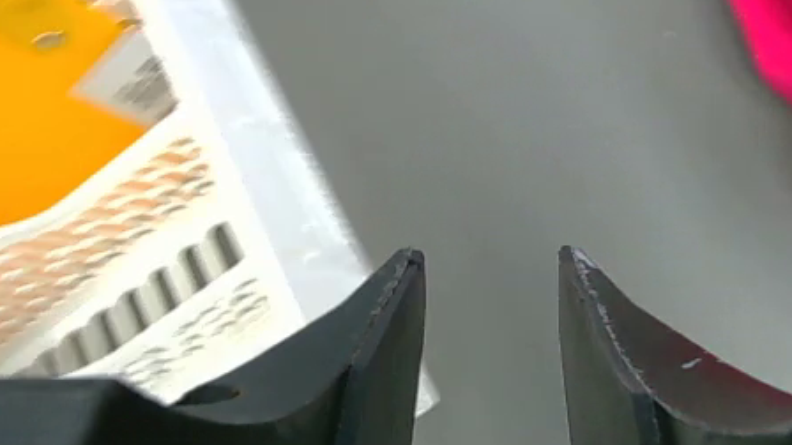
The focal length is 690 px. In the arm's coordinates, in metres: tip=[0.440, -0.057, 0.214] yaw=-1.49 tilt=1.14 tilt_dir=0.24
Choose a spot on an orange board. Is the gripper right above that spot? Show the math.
Orange board: at (6, 37)
Spot straight below the gripper: (624, 309)
Offset right in the picture ≈ -0.234 m
Offset up in the picture ≈ 0.109 m
Picture right, in the arm's axes = (cos(yaw), sin(yaw)) = (cos(-1.49), sin(-1.49)) = (0.081, -0.997)
Picture up, in the arm's axes = (-sin(yaw), cos(yaw)) = (0.997, 0.081)
Move = offset right × picture right + offset up × picture up = -0.234 × (0.081, -0.997) + 0.109 × (0.997, 0.081) = (0.090, 0.242) m
Target = tip + move = (0.440, -0.057) + (0.090, 0.242) = (0.530, 0.185) m
Distance to move = √(0.090² + 0.242²) = 0.258 m
Lined up (within 0.02 m)? 0.258 ≥ 0.02, so no
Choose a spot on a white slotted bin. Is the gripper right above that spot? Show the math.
White slotted bin: at (205, 244)
Spot straight below the gripper: (624, 309)
Offset right in the picture ≈ -0.237 m
Offset up in the picture ≈ 0.039 m
Picture right, in the arm's axes = (cos(yaw), sin(yaw)) = (cos(-1.49), sin(-1.49)) = (0.081, -0.997)
Picture up, in the arm's axes = (-sin(yaw), cos(yaw)) = (0.997, 0.081)
Move = offset right × picture right + offset up × picture up = -0.237 × (0.081, -0.997) + 0.039 × (0.997, 0.081) = (0.020, 0.239) m
Target = tip + move = (0.440, -0.057) + (0.020, 0.239) = (0.460, 0.182) m
Distance to move = √(0.020² + 0.239²) = 0.240 m
Lined up (within 0.02 m)? 0.240 ≥ 0.02, so no
